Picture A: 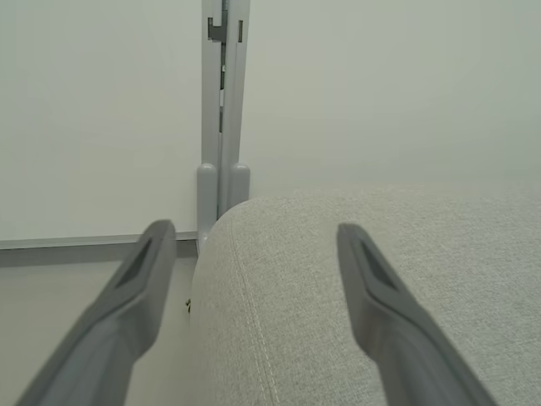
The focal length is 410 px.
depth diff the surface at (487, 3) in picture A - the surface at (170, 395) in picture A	158 millimetres
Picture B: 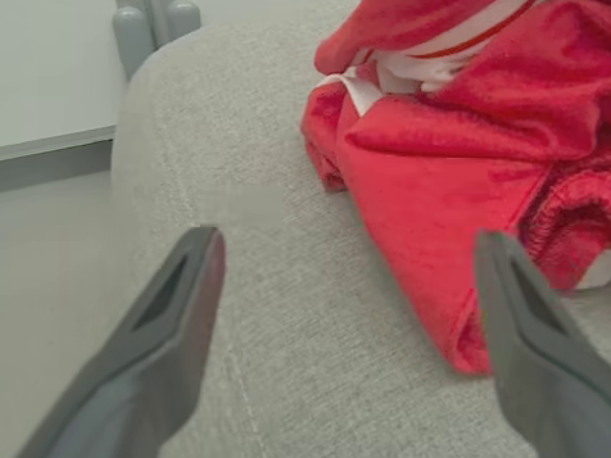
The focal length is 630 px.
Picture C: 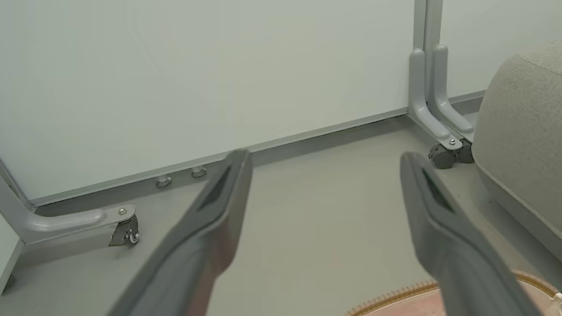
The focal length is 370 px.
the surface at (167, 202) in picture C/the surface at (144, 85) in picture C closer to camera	the surface at (144, 85) in picture C
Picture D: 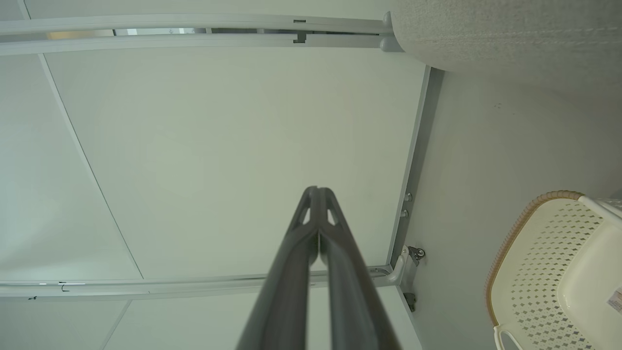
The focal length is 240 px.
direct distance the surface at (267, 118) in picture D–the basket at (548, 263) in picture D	769 millimetres
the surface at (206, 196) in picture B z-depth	317 millimetres
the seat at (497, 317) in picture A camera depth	296 millimetres
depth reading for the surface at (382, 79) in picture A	790 millimetres
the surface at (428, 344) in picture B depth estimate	223 millimetres
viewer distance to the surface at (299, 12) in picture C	768 millimetres
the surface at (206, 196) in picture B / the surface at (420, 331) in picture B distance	138 millimetres
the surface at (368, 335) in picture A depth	88 millimetres
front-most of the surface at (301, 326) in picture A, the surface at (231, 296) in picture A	the surface at (301, 326) in picture A
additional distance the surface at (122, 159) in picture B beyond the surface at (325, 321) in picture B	172 millimetres
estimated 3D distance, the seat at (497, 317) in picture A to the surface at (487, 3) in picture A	689 millimetres
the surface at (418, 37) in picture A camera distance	765 millimetres
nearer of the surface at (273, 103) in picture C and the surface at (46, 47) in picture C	the surface at (46, 47) in picture C
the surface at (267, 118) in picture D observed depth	799 millimetres
